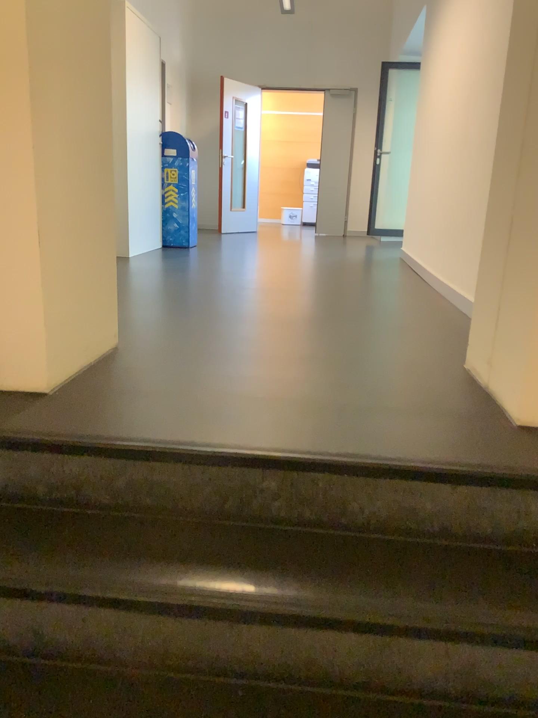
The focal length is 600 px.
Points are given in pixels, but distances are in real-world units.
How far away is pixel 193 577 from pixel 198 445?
0.29 metres

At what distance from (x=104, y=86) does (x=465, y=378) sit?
1.45m

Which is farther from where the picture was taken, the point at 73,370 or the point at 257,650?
the point at 73,370

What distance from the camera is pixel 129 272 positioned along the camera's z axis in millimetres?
3879

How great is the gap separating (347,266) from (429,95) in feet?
4.44

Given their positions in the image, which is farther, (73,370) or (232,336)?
(232,336)

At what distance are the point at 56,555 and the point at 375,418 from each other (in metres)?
0.81

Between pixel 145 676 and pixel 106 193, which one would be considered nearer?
pixel 145 676

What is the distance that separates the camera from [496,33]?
10.5 ft

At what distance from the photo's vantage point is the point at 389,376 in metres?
1.89

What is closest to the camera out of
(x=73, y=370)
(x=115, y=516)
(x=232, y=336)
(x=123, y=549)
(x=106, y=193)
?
(x=123, y=549)

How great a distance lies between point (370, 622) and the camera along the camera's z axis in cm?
105

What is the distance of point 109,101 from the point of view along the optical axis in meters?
1.94

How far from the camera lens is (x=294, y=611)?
3.49 feet

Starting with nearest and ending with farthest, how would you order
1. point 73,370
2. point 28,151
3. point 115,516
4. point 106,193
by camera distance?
point 115,516 < point 28,151 < point 73,370 < point 106,193

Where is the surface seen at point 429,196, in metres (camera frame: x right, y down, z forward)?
(1.04, -1.00, 3.85)

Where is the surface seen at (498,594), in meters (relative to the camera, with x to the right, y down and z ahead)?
(0.44, 0.46, 1.12)

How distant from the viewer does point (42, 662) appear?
1120mm

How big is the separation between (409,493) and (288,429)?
315 mm

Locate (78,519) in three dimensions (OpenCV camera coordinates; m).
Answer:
(-0.41, 0.37, 1.30)

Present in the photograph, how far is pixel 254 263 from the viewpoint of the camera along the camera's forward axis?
461 centimetres

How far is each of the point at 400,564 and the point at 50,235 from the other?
1179 millimetres

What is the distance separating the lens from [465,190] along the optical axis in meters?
3.42
